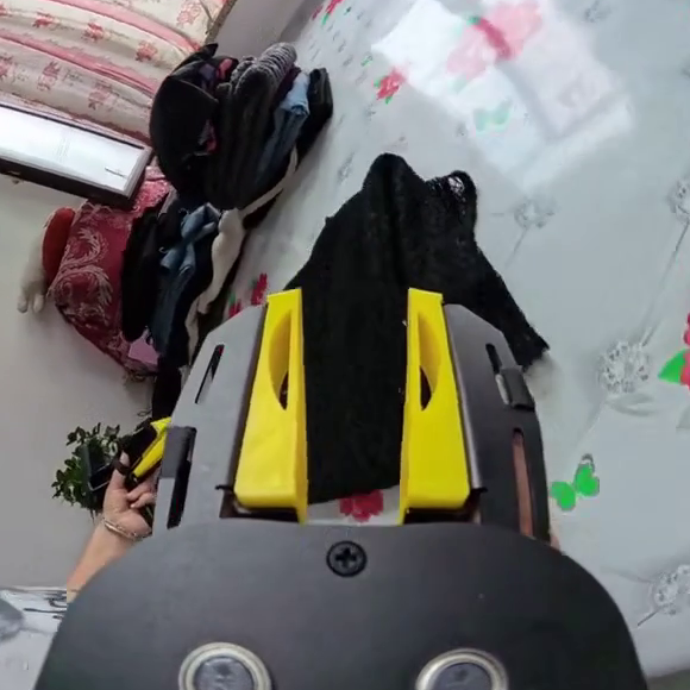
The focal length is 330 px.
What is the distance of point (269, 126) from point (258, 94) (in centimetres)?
8.2

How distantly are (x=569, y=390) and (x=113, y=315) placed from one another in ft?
6.41

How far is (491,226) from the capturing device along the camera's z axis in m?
0.29

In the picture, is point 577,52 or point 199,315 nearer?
point 577,52

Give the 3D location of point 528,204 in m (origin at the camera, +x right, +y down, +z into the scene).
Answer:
(0.171, -0.124, 0.260)

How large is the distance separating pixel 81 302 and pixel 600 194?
2035mm

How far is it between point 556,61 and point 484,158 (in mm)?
149

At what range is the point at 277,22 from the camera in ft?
3.95

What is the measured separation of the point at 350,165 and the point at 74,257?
169.6 centimetres

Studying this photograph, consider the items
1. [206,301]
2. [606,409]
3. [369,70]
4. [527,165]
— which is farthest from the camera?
[206,301]

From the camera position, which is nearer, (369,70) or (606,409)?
(606,409)

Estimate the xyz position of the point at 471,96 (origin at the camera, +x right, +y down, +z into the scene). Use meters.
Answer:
(0.164, -0.304, 0.323)

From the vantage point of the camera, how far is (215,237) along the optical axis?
3.375 ft

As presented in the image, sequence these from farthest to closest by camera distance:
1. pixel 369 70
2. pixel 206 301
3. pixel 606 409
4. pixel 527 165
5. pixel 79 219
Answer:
pixel 79 219 → pixel 206 301 → pixel 369 70 → pixel 527 165 → pixel 606 409

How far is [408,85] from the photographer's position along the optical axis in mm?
428

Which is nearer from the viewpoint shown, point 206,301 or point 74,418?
point 206,301

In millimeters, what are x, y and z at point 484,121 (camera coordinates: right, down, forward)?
(166, -250, 307)

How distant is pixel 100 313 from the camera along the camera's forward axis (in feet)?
5.00

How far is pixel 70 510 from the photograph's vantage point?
1.30 meters

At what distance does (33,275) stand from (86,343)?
0.53m

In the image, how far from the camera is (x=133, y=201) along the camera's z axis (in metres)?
1.65

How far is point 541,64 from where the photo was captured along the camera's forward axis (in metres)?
0.24

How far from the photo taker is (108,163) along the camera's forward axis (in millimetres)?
1638
